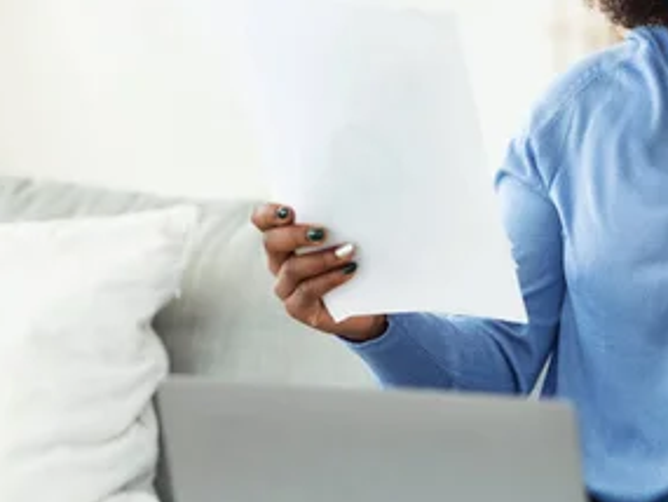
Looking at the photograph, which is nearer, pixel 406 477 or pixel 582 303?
pixel 406 477

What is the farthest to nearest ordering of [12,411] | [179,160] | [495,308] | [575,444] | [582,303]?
1. [179,160]
2. [12,411]
3. [582,303]
4. [495,308]
5. [575,444]

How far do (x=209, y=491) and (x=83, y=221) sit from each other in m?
1.11

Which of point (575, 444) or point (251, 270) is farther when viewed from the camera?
point (251, 270)

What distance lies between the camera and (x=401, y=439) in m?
1.28

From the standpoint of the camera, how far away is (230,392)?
4.37 feet

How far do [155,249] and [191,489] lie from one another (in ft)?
3.38

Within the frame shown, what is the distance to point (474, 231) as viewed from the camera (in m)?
1.58

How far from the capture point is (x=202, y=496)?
137 centimetres

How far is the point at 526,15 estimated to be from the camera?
4.71 metres

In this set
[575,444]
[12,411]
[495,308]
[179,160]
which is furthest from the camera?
[179,160]

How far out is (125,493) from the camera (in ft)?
7.73

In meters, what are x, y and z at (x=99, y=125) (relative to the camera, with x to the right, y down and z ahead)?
(-0.55, -0.29, 5.04)

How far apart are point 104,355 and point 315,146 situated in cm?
84

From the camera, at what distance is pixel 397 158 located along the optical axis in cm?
157

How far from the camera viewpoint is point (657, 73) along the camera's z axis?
2.01 metres

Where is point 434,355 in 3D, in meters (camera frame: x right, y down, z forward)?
(0.09, 0.09, 1.87)

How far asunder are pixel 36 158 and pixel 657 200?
335cm

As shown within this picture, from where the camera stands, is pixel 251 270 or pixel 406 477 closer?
pixel 406 477

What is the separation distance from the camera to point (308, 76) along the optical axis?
5.01 feet

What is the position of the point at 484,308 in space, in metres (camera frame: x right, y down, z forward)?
(0.11, 0.04, 1.59)

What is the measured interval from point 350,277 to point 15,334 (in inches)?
30.8

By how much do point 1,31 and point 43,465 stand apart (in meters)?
2.91
